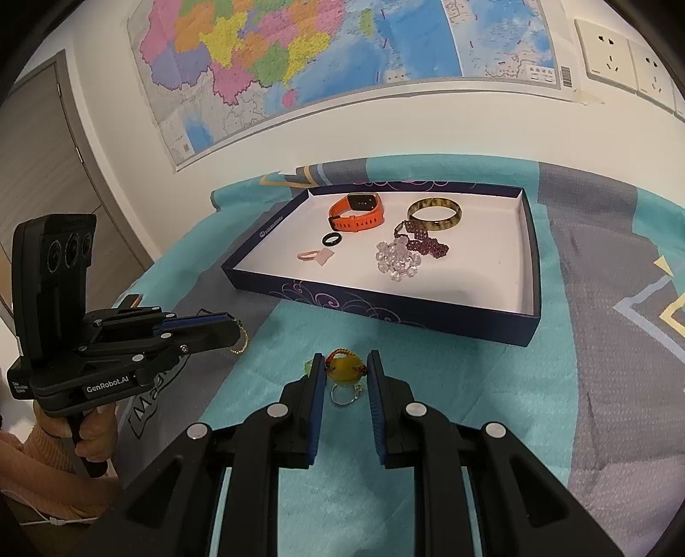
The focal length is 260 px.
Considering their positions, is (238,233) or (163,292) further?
(238,233)

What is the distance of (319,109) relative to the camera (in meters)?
0.342

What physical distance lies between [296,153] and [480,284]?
0.397m

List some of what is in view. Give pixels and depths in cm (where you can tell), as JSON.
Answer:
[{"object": "yellow bead", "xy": [343, 370], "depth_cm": 12.2}, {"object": "silver ring", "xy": [343, 394]}]

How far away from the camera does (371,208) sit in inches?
12.40

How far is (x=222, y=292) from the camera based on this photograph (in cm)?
29.1

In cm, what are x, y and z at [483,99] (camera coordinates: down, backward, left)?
(-25.2, -22.9, -17.8)

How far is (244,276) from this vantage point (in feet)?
0.833

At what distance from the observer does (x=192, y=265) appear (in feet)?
1.229

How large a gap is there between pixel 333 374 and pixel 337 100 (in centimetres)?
39.1

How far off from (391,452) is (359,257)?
0.210 meters

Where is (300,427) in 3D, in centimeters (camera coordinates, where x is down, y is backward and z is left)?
(4.1, -7.5, 1.4)

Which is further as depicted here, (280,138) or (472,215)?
(280,138)

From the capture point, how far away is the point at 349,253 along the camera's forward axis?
268mm

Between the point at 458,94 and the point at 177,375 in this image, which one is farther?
the point at 458,94

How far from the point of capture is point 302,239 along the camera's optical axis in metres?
0.315

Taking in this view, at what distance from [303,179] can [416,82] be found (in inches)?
10.21

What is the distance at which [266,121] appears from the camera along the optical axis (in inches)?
15.58
